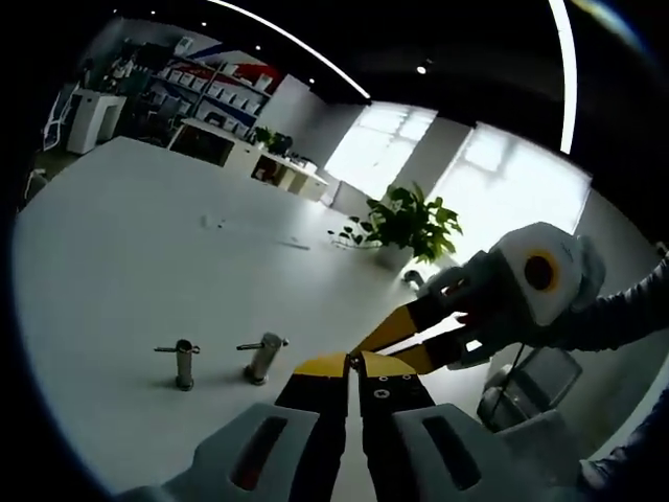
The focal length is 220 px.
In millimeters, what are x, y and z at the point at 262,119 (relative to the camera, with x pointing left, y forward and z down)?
(1885, 3931, -2985)

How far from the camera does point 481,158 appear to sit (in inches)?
88.89

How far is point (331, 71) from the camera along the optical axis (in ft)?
11.312

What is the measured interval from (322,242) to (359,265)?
141 millimetres

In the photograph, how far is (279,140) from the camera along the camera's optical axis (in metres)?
3.118

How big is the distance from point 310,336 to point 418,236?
0.617m

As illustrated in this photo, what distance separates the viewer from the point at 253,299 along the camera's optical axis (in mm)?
305

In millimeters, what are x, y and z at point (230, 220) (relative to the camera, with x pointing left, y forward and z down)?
(284, 473, -86)

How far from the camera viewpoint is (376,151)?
3.400 meters

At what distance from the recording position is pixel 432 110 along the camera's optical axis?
9.163ft

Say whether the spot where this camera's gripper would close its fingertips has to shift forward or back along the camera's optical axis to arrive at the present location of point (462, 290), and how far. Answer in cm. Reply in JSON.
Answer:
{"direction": "forward", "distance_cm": 3.0}

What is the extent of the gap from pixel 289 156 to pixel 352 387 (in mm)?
3805

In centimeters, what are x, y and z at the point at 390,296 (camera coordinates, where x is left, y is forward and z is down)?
(-12.2, 63.4, 11.9)

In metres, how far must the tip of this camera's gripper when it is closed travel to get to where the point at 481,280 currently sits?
0.109

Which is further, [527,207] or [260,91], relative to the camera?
[260,91]

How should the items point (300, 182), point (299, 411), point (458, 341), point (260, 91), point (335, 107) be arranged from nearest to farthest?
point (299, 411) < point (458, 341) < point (300, 182) < point (260, 91) < point (335, 107)

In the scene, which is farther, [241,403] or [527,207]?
[527,207]

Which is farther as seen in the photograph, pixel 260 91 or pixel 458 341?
pixel 260 91

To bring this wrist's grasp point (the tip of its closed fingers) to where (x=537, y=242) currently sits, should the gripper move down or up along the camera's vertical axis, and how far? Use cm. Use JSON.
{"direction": "up", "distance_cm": 6.7}

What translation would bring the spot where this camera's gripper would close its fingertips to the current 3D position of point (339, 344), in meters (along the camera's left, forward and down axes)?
(0.019, 0.213, 0.081)

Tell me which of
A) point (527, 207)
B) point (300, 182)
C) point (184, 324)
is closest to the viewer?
point (184, 324)

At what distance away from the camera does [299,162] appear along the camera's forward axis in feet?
11.420

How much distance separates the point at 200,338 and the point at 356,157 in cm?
393.4

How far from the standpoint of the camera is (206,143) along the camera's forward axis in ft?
10.559

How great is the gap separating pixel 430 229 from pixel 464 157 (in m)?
2.324

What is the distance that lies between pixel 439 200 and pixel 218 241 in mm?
801

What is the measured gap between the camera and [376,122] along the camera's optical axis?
3533mm
